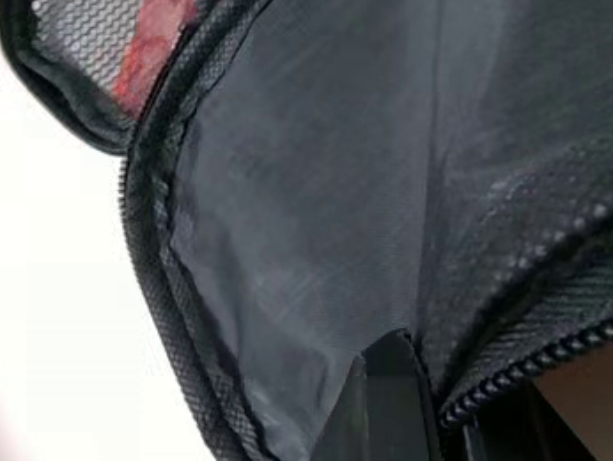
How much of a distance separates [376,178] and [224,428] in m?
0.052

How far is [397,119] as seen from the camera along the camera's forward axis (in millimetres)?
123

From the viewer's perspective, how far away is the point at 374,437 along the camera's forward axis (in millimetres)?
67

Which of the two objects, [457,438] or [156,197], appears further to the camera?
[156,197]

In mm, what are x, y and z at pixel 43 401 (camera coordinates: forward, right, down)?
(215, -80, 52)

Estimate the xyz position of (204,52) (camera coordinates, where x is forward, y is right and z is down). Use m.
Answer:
(0.164, -0.023, -0.040)

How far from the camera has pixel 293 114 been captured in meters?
0.143

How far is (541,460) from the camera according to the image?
0.210ft

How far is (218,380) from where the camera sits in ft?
0.424

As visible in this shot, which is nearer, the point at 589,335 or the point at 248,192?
the point at 589,335

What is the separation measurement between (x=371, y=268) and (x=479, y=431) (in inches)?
1.99

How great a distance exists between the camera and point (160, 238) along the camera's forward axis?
0.161m

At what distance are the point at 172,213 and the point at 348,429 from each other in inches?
3.99

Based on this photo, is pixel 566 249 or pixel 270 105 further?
pixel 270 105

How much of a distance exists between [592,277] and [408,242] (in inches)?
1.86

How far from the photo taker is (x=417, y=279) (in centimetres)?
10.4

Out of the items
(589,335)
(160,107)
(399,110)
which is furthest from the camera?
(160,107)

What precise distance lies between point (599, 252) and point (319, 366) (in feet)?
0.204

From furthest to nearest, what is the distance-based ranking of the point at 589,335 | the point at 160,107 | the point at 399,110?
the point at 160,107 > the point at 399,110 > the point at 589,335

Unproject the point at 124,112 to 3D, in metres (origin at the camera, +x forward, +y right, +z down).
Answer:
(0.189, -0.047, -0.030)

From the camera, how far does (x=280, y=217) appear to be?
0.445 ft

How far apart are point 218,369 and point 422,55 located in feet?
0.222

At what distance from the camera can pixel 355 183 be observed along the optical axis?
125mm
